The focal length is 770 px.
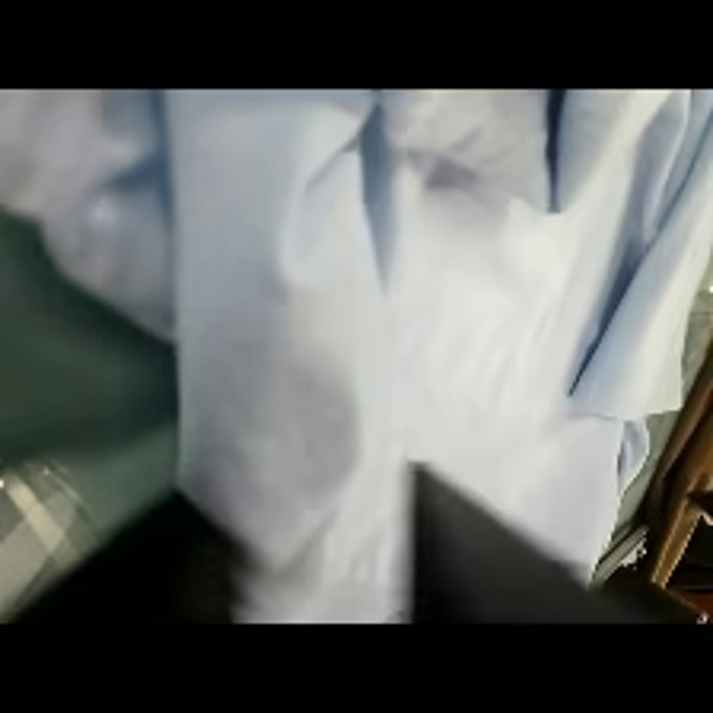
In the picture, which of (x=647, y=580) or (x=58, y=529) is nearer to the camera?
(x=58, y=529)

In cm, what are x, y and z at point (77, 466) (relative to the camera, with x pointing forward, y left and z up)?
(16.0, 5.3, -2.0)

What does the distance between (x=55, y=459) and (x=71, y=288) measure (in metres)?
0.037

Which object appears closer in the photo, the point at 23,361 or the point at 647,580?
the point at 23,361

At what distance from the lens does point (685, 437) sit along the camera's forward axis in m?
0.667

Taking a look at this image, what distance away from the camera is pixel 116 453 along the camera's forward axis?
166 mm

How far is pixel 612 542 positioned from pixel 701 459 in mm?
112

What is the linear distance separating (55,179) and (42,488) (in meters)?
0.064

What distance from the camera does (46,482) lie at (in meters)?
0.157

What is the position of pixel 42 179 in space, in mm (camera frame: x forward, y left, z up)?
(130, 49, 32)

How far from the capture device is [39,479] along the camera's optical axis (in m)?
0.155

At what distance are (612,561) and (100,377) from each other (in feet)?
1.901

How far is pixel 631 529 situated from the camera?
0.690m

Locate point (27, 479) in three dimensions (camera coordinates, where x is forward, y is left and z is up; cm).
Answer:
(15.3, 6.1, -2.2)

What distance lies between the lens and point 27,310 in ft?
0.450

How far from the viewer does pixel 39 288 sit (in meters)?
0.137

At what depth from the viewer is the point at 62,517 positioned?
0.537ft

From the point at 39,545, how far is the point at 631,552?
2.030 ft

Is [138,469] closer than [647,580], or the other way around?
[138,469]

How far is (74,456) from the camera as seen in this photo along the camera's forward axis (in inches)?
6.24

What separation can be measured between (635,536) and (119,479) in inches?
24.27
